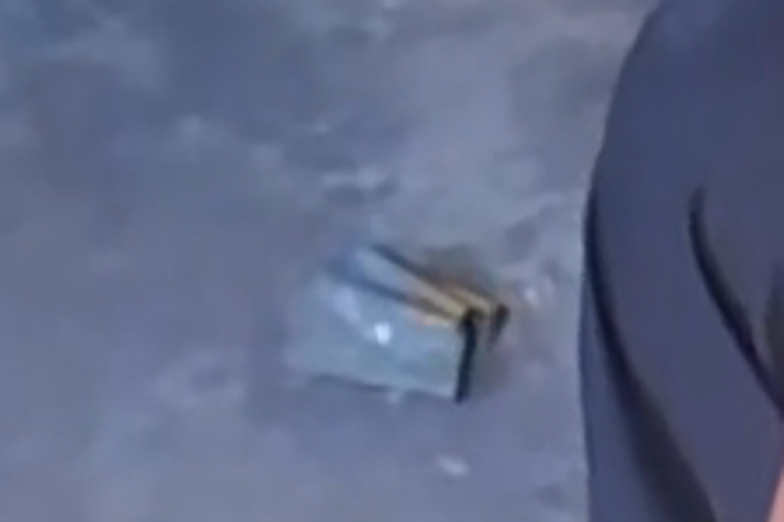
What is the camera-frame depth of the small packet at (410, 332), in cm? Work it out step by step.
Edges: (296, 297), (496, 339)
Physical size parallel to the image plane ≈ 9.3 cm
Apparent size = √((496 - 296)² + (339 - 297)²) = 204 px
Focal length ≈ 2110 px
Depth = focal length · physical size / apparent size = 2110 · 9.3 / 204 = 96.2 cm
